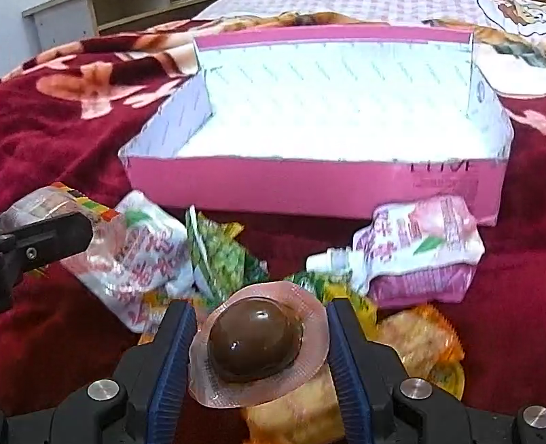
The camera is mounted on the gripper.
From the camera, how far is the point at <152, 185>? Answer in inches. It's 12.5 inches away.
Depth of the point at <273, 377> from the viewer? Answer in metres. Close to 0.109 metres.
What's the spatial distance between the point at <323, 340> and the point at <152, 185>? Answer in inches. Looks like 9.4 inches.
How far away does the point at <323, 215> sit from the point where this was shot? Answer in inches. Depth: 11.3 inches.
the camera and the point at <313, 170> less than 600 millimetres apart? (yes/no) Yes.
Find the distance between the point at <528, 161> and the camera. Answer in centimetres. 27.8 centimetres or so.
